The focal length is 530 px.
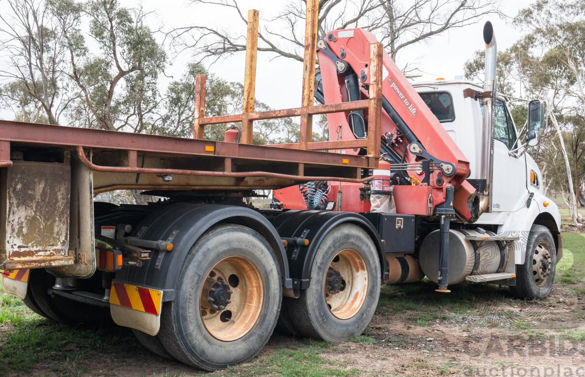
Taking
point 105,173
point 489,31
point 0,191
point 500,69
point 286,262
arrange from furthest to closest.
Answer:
point 500,69
point 489,31
point 286,262
point 105,173
point 0,191

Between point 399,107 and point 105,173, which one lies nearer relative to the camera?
point 105,173

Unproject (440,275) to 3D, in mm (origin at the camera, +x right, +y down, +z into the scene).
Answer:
(1732, 1026, 6187)

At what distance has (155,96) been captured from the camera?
18331mm

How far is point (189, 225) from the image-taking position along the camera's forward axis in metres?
3.83

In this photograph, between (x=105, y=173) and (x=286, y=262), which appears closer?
(x=105, y=173)

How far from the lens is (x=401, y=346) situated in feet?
16.2

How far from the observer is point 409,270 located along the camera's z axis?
6.42m

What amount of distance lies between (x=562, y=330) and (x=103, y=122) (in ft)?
51.5

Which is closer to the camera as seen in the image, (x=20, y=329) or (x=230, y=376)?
(x=230, y=376)

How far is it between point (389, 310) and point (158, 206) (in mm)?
3487

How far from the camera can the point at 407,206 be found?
6.22m

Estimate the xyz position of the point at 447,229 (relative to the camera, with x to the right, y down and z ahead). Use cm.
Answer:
(181, 47, 615)

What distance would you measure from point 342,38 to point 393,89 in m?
0.97

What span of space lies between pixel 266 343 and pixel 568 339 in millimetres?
3155

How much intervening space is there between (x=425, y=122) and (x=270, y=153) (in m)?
2.79

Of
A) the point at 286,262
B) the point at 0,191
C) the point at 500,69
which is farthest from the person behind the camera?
the point at 500,69

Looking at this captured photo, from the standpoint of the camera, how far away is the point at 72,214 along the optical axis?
11.1 feet

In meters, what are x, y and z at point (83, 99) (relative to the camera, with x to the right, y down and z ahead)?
(-7.78, -3.31, 19.72)

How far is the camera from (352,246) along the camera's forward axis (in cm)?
501

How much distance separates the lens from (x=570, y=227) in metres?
26.6

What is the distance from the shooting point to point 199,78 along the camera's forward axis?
6.58 m

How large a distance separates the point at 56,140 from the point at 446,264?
457cm
